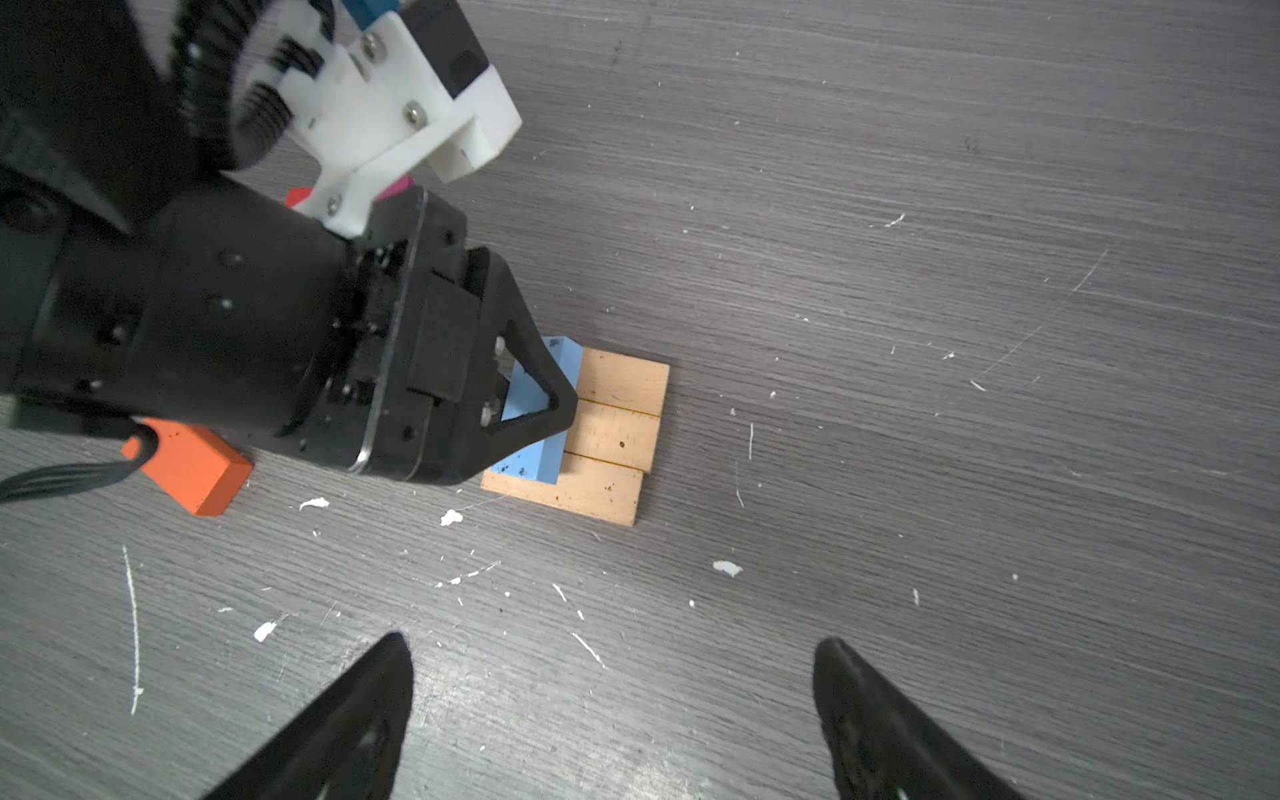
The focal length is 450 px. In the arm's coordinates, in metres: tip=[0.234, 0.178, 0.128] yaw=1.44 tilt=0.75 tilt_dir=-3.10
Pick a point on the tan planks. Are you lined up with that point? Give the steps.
Tan planks: pixel (618, 428)
Going straight down, the gripper lands at: (650, 589)
Offset right in the image ≈ -0.012 m
Offset up in the image ≈ 0.068 m
Image right, in the arm's axes = (cos(yaw), sin(yaw)) = (cos(1.44), sin(1.44)) = (0.130, 0.991)
Image up, in the arm's axes = (-sin(yaw), cos(yaw)) = (-0.991, 0.130)
Move = offset right × image right + offset up × image up = -0.012 × (0.130, 0.991) + 0.068 × (-0.991, 0.130) = (-0.069, -0.003) m
Goal = tip + move = (0.234, 0.178) + (-0.069, -0.003) = (0.165, 0.175) m
Distance to move = √((-0.069)² + (-0.003)²) = 0.069 m
Lined up (within 0.02 m)? 0.069 ≥ 0.02, so no
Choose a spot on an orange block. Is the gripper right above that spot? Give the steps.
Orange block: pixel (195, 471)
Going straight down, the gripper lands at: (650, 589)
Offset right in the image ≈ -0.229 m
Offset up in the image ≈ 0.053 m
Image right, in the arm's axes = (cos(yaw), sin(yaw)) = (cos(1.44), sin(1.44)) = (0.130, 0.991)
Image up, in the arm's axes = (-sin(yaw), cos(yaw)) = (-0.991, 0.130)
Move = offset right × image right + offset up × image up = -0.229 × (0.130, 0.991) + 0.053 × (-0.991, 0.130) = (-0.082, -0.220) m
Goal = tip + move = (0.234, 0.178) + (-0.082, -0.220) = (0.152, -0.042) m
Distance to move = √((-0.082)² + (-0.220)²) = 0.235 m
Lined up (within 0.02 m)? 0.235 ≥ 0.02, so no
